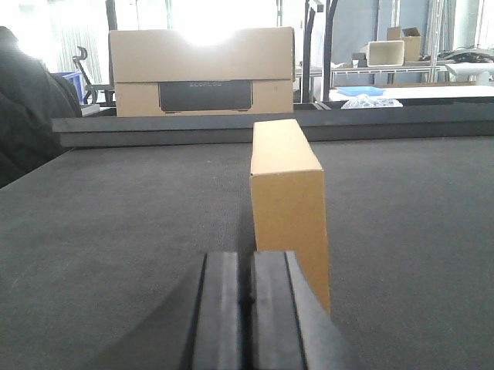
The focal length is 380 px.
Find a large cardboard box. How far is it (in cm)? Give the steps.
Position in the image: (202, 71)
Opposite edges: (113, 74), (293, 70)
Size in pixels = √((293 − 113)² + (74 − 70)²) = 180 px
Real size ≈ 47.1 cm
Distance from the camera = focal length × real size ÷ size in pixels = 380 × 47.1 ÷ 180 = 99.4 cm
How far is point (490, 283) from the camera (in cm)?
39.3
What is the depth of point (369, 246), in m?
0.478
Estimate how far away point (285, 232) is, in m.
0.283
